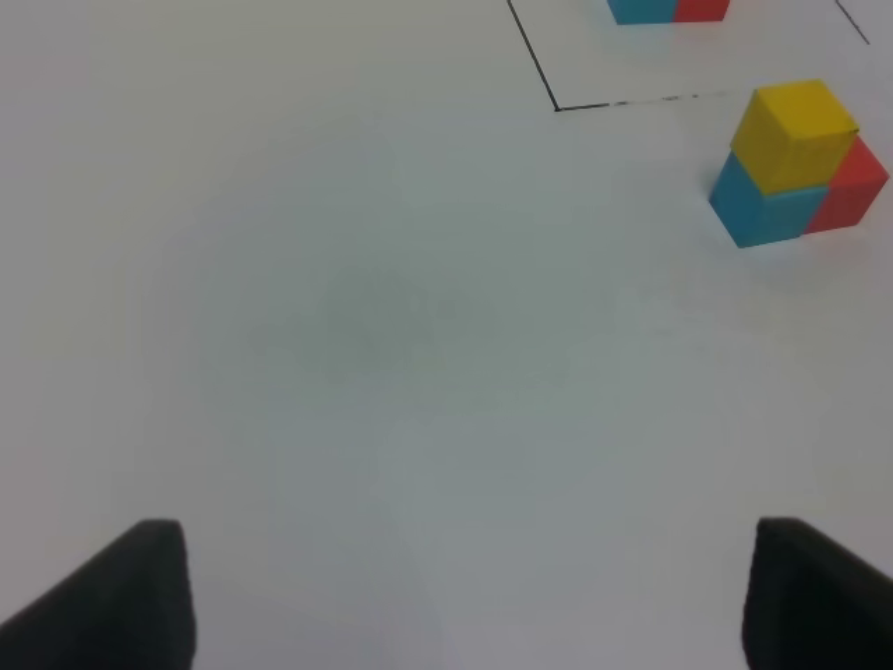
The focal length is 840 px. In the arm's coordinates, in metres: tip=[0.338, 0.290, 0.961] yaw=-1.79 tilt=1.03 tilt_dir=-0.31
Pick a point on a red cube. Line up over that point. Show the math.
Red cube: pixel (860, 177)
Going straight down, the gripper lands: below the image
Offset right in the image ~ 0.241 m
Offset up in the image ~ 0.283 m
Image right, in the arm's axes = (cos(yaw), sin(yaw)) = (cos(-1.79), sin(-1.79)) = (-0.217, -0.976)
Image up, in the arm's axes = (-sin(yaw), cos(yaw)) = (0.976, -0.217)
Move = offset right * image right + offset up * image up = 0.241 * (-0.217, -0.976) + 0.283 * (0.976, -0.217) = (0.224, -0.297) m
Target = tip + move = (0.338, 0.290) + (0.224, -0.297) = (0.562, -0.007) m
Distance to move = sqrt(0.224**2 + (-0.297)**2) = 0.372 m
Lined up to begin with (within 0.02 m)? 0.372 >= 0.02, so no
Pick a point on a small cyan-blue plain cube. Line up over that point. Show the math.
Small cyan-blue plain cube: pixel (755, 217)
Going straight down, the gripper lands: below the image
Offset right in the image ~ 0.190 m
Offset up in the image ~ 0.267 m
Image right, in the arm's axes = (cos(yaw), sin(yaw)) = (cos(-1.79), sin(-1.79)) = (-0.217, -0.976)
Image up, in the arm's axes = (-sin(yaw), cos(yaw)) = (0.976, -0.217)
Move = offset right * image right + offset up * image up = 0.190 * (-0.217, -0.976) + 0.267 * (0.976, -0.217) = (0.219, -0.243) m
Target = tip + move = (0.338, 0.290) + (0.219, -0.243) = (0.557, 0.047) m
Distance to move = sqrt(0.219**2 + (-0.243)**2) = 0.327 m
Lined up to begin with (within 0.02 m)? 0.327 >= 0.02, so no
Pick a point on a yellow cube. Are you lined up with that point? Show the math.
Yellow cube: pixel (796, 136)
Going straight down, the gripper lands: below the image
Offset right in the image ~ 0.185 m
Offset up in the image ~ 0.269 m
Image right, in the arm's axes = (cos(yaw), sin(yaw)) = (cos(-1.79), sin(-1.79)) = (-0.217, -0.976)
Image up, in the arm's axes = (-sin(yaw), cos(yaw)) = (0.976, -0.217)
Move = offset right * image right + offset up * image up = 0.185 * (-0.217, -0.976) + 0.269 * (0.976, -0.217) = (0.222, -0.239) m
Target = tip + move = (0.338, 0.290) + (0.222, -0.239) = (0.560, 0.051) m
Distance to move = sqrt(0.222**2 + (-0.239)**2) = 0.326 m
Lined up (within 0.02 m)? 0.326 >= 0.02, so no
